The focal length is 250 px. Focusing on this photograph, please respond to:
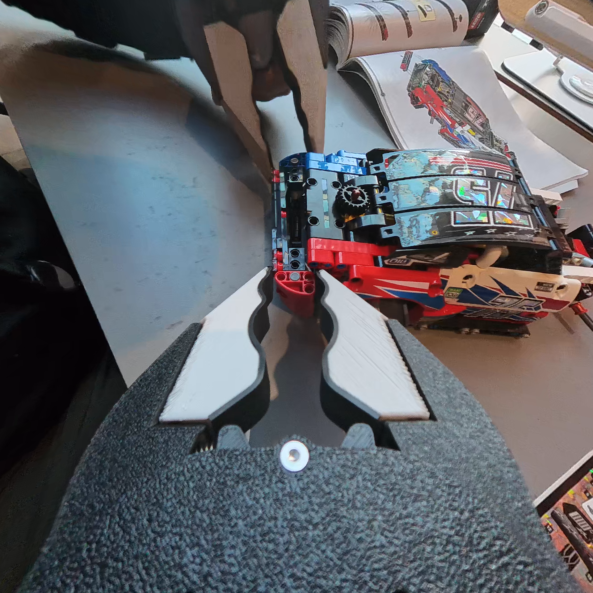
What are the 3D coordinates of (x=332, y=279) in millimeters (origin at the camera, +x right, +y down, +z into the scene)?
(18, -8, 122)

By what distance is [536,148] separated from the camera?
301 millimetres

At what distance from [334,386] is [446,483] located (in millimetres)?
31

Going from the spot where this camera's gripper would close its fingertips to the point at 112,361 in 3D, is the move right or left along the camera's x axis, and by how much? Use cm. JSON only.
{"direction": "left", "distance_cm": 17.1}

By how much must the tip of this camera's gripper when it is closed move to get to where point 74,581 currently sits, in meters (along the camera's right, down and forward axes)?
(-0.032, 0.056, -0.116)

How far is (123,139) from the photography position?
0.228 metres

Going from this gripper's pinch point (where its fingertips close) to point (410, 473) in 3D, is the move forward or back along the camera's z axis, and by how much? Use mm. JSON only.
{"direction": "back", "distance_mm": 104}

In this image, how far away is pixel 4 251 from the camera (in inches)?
6.82

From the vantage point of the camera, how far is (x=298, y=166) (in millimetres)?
181

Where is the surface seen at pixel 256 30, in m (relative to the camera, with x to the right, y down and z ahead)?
(-0.028, -0.187, 0.175)

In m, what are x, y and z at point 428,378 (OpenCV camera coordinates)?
(0.039, 0.024, 0.073)

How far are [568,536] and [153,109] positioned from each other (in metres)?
0.451

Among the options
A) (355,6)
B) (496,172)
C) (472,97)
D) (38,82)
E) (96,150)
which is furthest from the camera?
(472,97)

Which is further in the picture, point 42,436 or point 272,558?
point 42,436

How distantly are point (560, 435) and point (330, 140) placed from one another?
12.10 inches

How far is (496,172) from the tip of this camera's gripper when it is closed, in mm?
140

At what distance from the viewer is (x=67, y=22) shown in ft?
0.832

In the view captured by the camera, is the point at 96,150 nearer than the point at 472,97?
Yes

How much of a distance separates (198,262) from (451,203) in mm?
169

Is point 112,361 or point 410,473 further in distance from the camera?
point 112,361

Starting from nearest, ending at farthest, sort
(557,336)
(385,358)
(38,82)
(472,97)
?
(385,358) → (557,336) → (38,82) → (472,97)

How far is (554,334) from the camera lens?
0.197m

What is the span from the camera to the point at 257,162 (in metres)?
0.191

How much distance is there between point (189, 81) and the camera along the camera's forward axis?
0.908 feet

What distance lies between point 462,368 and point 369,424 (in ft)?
0.490

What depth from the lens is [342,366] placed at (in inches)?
3.02
